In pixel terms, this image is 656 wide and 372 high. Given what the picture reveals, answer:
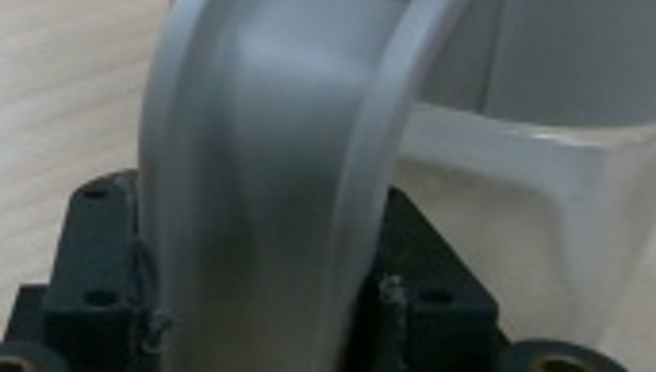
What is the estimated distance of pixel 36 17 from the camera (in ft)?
0.751

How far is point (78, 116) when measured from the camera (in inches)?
7.76

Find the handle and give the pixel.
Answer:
(281, 197)

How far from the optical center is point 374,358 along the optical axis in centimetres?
8.2

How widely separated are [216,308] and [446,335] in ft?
0.076

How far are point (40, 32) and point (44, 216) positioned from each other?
7.3cm

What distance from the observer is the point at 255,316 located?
0.084 m

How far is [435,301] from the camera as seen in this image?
0.080 meters

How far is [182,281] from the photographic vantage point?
0.084 meters

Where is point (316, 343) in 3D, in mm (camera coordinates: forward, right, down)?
(83, -1, 15)

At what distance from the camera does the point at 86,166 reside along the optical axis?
0.184 metres

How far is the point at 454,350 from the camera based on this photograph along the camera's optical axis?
0.252 feet

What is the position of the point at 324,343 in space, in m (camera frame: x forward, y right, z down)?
(0.082, -0.001, 0.015)
